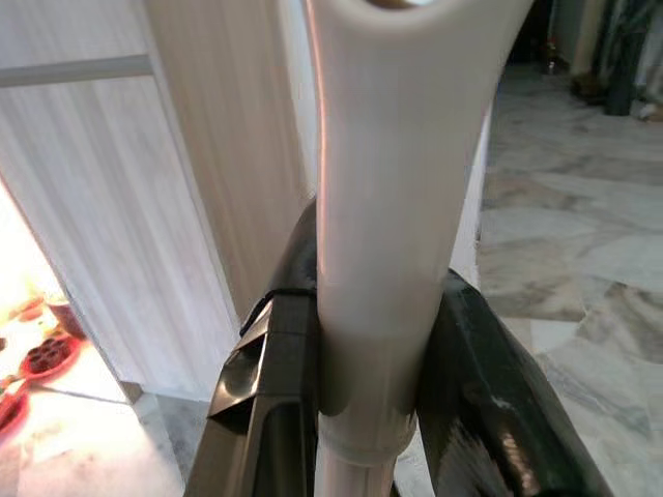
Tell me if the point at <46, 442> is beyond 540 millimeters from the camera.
Yes.
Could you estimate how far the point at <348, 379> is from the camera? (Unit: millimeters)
Approximately 76 millimeters.
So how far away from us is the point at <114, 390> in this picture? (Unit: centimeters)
Approximately 107.6 centimeters.
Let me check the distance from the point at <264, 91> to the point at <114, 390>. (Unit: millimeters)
Approximately 842 millimeters.
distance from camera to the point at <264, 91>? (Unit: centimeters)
Approximately 82.5 centimeters.
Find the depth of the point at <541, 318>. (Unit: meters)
Approximately 1.156 meters.
